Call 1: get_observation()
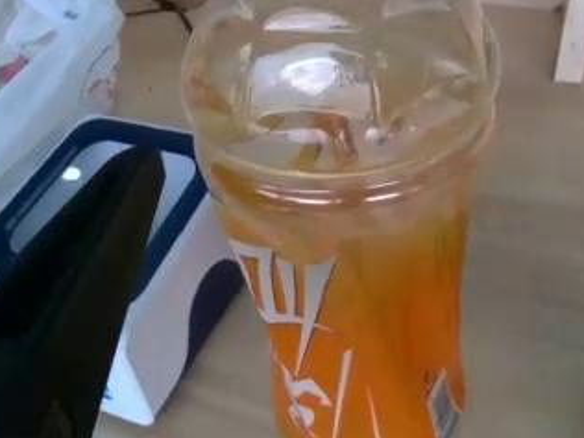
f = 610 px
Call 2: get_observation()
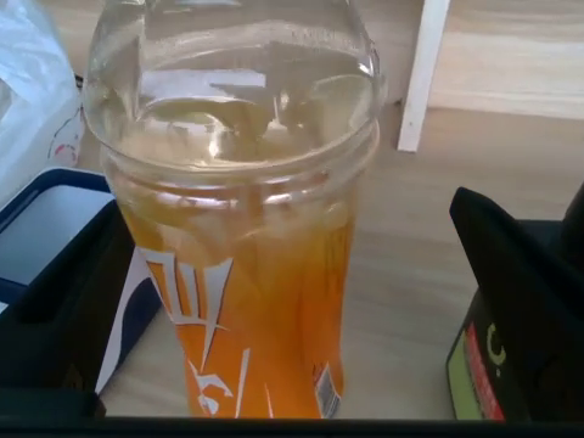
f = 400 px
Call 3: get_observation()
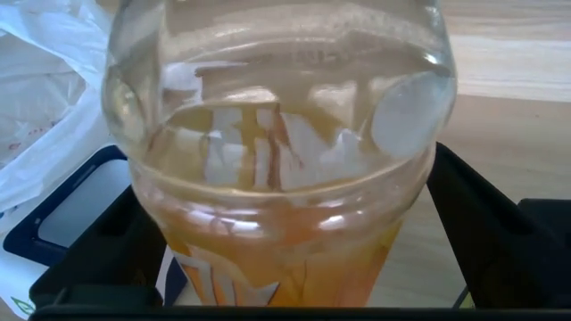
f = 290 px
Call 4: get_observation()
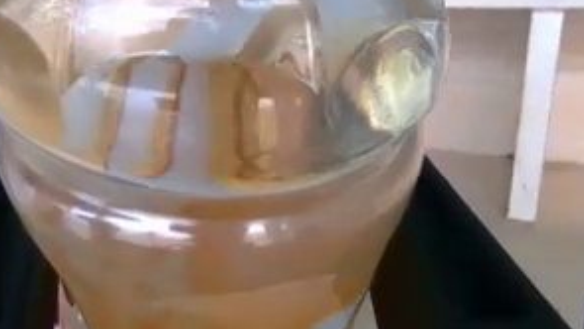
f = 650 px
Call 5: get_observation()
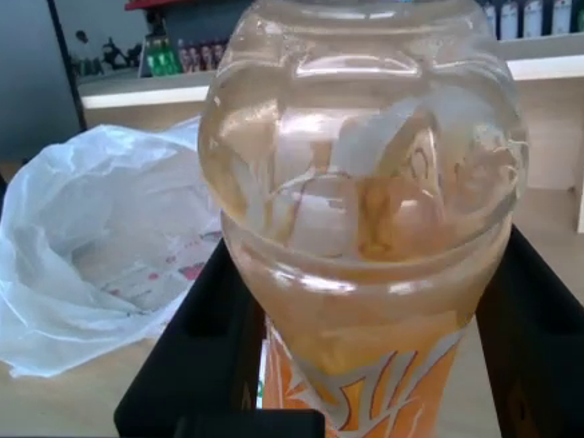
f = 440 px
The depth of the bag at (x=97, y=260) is 22.1in.
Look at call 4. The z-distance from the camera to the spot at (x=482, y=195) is 21.2in.
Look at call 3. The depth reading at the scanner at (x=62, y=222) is 6.9in.
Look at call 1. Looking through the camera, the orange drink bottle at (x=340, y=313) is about 5.9in away.
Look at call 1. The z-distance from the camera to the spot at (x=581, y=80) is 14.5in.
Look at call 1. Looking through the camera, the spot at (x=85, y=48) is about 13.8in away.
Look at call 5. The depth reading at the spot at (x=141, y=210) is 24.2in.
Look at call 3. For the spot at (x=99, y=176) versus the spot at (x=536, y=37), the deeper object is the spot at (x=536, y=37).
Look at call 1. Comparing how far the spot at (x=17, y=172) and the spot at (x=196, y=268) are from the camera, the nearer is the spot at (x=196, y=268).
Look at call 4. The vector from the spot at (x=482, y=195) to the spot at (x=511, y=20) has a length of 5.4in.
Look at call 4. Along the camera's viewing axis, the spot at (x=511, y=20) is 21.5in out.
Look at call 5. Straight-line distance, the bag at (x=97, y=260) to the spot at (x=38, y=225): 3.0in.
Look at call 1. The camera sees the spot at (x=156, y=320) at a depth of 9.3in.
